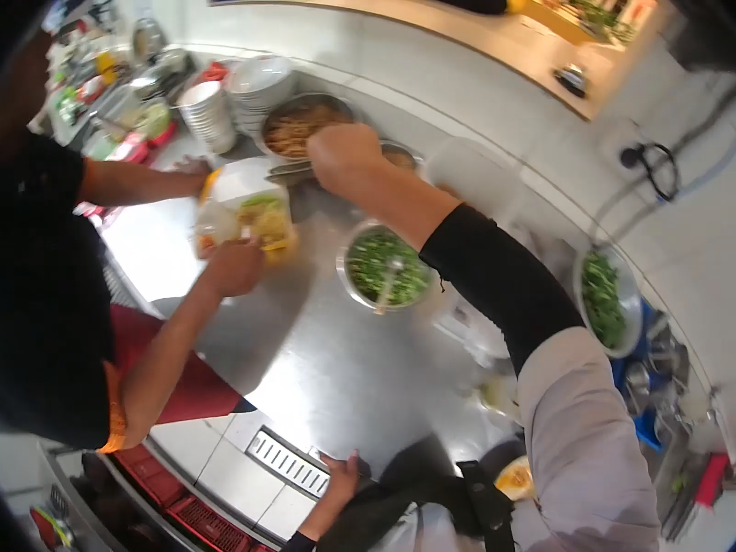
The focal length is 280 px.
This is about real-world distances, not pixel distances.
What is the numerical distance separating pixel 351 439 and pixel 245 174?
592 mm

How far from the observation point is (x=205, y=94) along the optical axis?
452 mm

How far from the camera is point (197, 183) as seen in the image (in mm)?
551

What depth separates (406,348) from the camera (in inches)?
20.67

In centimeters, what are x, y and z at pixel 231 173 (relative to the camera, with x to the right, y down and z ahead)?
(-31.5, -23.7, 56.6)

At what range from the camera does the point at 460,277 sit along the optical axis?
259 mm

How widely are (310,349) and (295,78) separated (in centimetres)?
59.5

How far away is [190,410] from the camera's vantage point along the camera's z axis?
572mm

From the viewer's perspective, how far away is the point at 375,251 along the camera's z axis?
1.793ft

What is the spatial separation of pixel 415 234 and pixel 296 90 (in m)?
0.550

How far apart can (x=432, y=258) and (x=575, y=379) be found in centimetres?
16.9

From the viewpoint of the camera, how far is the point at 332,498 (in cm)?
36.7

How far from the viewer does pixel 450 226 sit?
0.838ft

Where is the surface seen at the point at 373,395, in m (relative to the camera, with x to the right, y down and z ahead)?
(0.009, 0.219, 0.488)

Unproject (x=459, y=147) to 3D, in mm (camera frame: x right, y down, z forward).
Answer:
(169, -246, 476)

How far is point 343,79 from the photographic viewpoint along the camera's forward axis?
1.693ft
